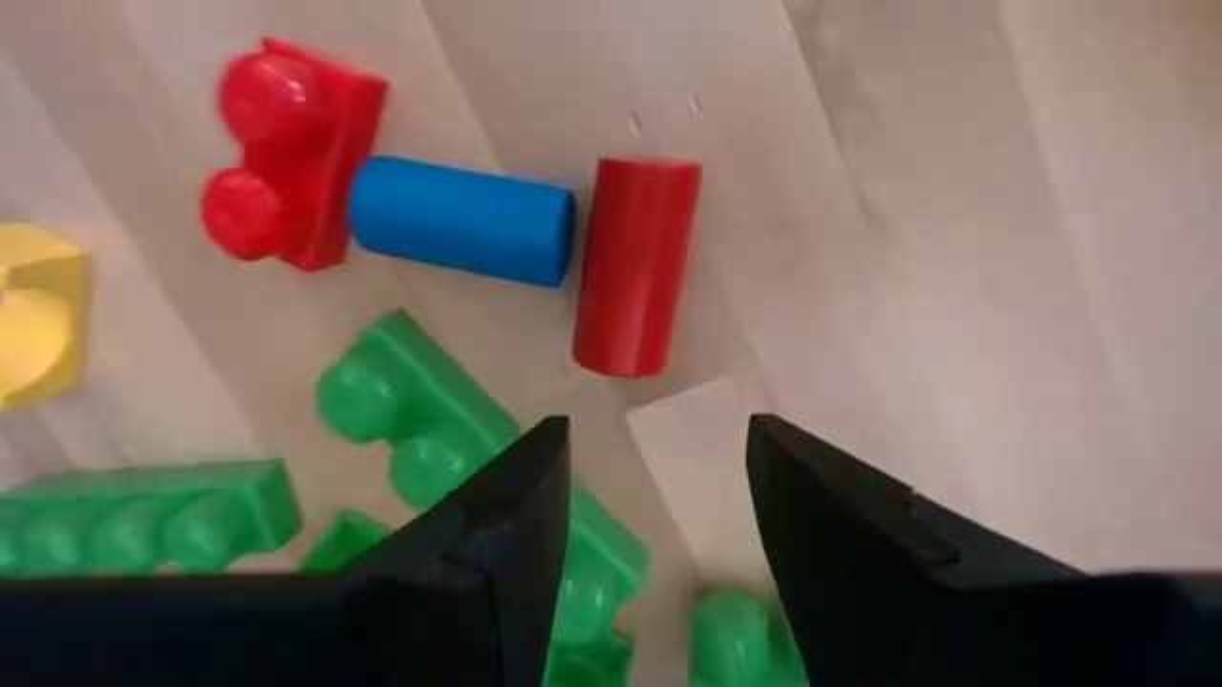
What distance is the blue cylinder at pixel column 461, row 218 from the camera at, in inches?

About 6.7 in.

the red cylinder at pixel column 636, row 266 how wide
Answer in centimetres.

I'd say 2.8 cm.

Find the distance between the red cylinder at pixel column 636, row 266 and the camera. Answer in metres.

About 0.167 m.

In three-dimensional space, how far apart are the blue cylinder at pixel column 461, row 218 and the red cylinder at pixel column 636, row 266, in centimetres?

Just about 5.0 cm.

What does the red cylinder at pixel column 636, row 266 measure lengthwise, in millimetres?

Best guess, 60 mm.

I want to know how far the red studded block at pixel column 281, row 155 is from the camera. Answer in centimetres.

Looks like 17.2 cm.

